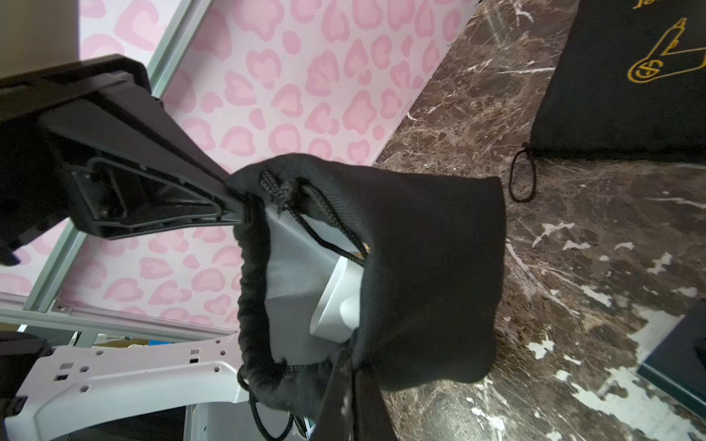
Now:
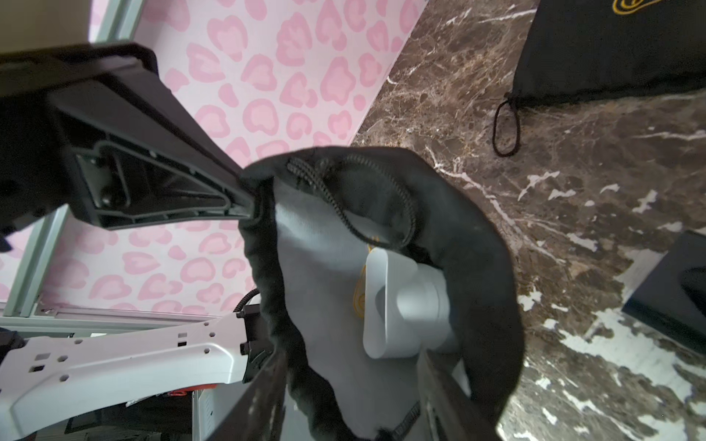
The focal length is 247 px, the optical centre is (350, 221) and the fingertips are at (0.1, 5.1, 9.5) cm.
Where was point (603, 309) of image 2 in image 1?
[617, 367]
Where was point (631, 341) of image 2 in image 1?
[646, 404]
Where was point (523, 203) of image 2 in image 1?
[537, 250]
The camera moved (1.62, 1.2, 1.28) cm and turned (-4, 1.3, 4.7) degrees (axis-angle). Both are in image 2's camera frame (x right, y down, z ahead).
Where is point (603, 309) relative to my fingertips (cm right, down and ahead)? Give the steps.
Match in image 1: (617, 367)
Lens distortion: small, but non-square pixels can throw off triangulation
Depth by eye ≈ 20.5 cm
Right of the camera ≈ 21.1 cm
Down from the camera ≈ 6.9 cm
From the fingertips = (right, down, depth) - fingertips = (21.1, 6.9, 20.5) - (0.1, 5.1, 9.5) = (21.0, 1.8, 11.0) cm
Between the fingers? no
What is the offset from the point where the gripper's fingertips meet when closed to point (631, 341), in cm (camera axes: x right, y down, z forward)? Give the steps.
Match in image 1: (646, 404)
Lens distortion: small, but non-square pixels can throw off triangulation
Depth by eye ≈ 19.0 cm
Right of the camera ≈ 21.7 cm
Down from the camera ≈ 8.7 cm
From the fingertips = (right, down, depth) - fingertips = (21.7, 8.7, 19.0) - (0.1, 5.1, 9.5) = (21.6, 3.6, 9.5) cm
Between the fingers? no
